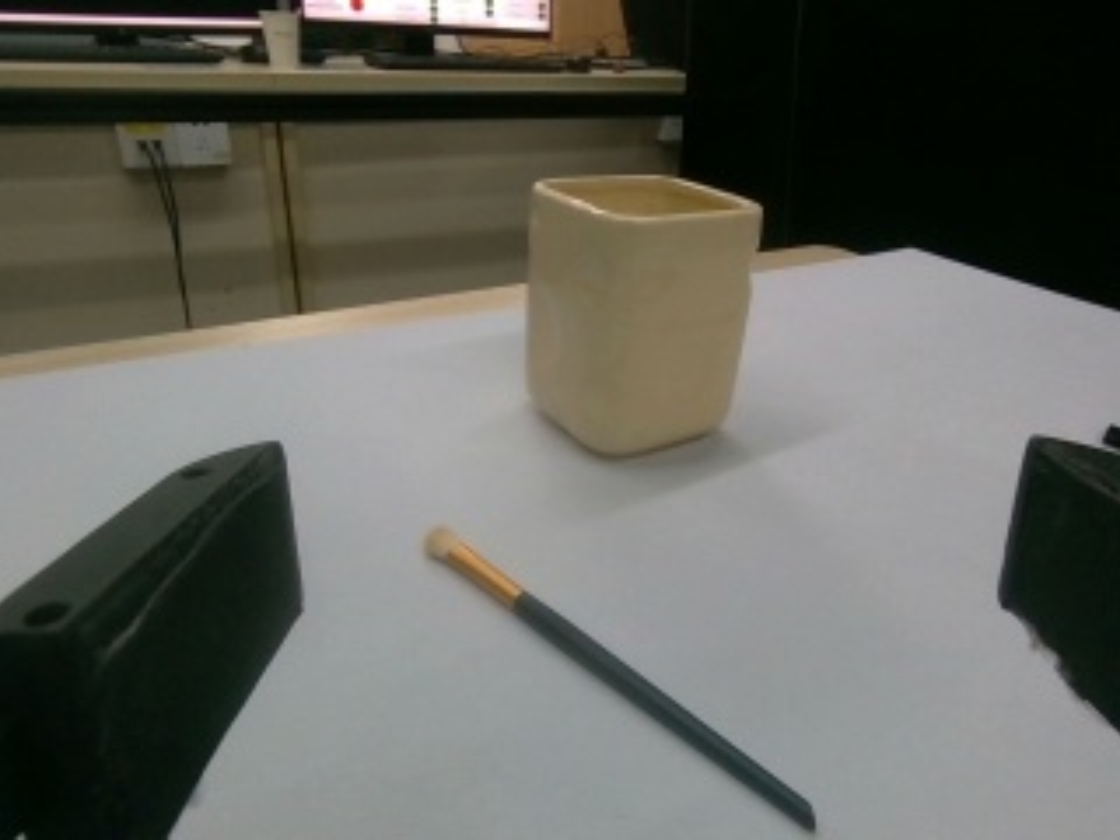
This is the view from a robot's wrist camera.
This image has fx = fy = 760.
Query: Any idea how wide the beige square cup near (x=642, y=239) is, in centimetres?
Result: 9.5 centimetres
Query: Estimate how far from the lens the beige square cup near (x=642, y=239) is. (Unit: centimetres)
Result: 29.0 centimetres
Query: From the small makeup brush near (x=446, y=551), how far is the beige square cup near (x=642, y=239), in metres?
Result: 0.138 metres
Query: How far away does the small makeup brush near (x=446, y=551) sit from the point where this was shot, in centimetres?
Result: 27.2 centimetres
